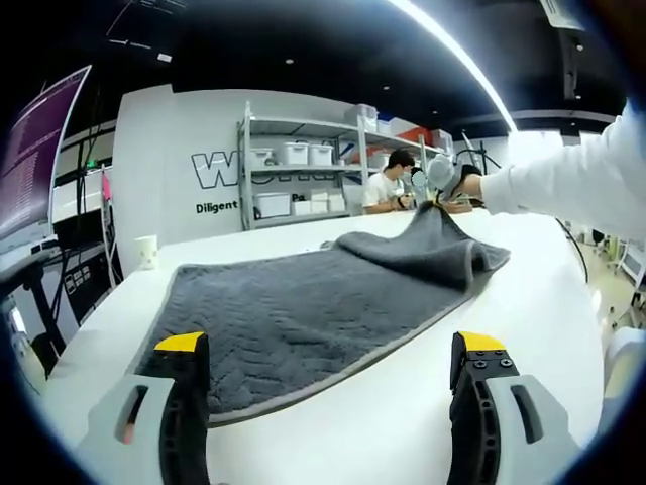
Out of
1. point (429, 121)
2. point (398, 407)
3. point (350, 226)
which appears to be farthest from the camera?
point (429, 121)

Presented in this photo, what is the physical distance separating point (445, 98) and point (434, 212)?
4124 mm

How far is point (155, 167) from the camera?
1.833m

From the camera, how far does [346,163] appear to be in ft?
10.553

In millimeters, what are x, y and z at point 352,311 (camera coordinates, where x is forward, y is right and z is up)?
(219, 28, -75)

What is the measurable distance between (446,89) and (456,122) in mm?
1770

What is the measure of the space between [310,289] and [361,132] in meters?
2.835

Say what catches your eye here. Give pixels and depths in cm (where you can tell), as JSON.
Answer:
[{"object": "cup", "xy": [147, 251], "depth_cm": 41.2}, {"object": "towel", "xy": [304, 313], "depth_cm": 22.2}, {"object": "counter", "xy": [534, 303]}]

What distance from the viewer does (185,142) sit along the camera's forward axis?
2.019 meters

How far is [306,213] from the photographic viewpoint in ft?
8.790

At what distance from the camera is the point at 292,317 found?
0.702 feet

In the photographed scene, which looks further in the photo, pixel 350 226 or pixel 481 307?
pixel 350 226

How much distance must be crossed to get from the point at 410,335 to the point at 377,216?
115.9 cm

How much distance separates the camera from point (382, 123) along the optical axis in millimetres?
2958

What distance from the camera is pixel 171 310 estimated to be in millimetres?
209

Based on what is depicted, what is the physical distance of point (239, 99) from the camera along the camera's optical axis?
2296mm

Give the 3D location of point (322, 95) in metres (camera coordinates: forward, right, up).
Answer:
(2.901, -0.071, 2.390)

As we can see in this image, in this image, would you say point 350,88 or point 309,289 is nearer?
point 309,289
